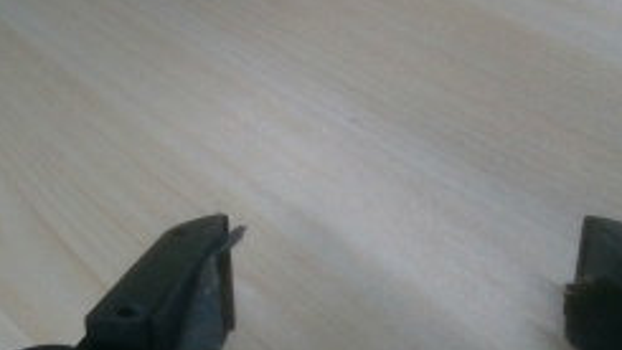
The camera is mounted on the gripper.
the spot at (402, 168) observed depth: 13.6 centimeters
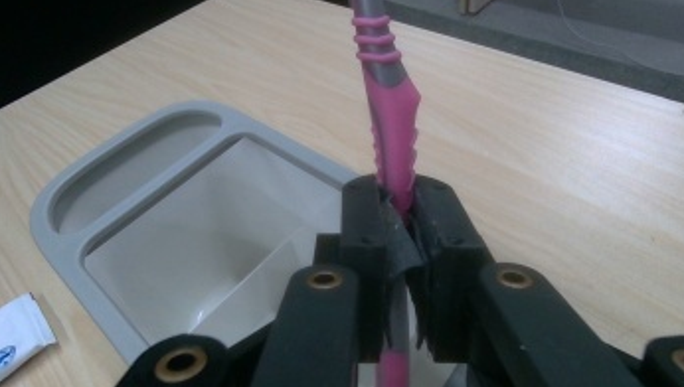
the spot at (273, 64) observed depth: 39.8 centimeters
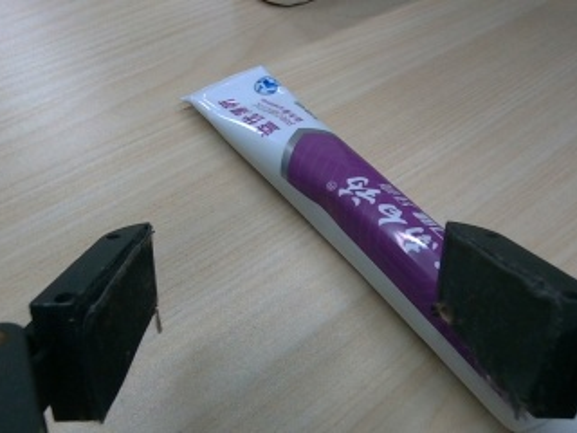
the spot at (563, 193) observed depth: 17.1 centimeters
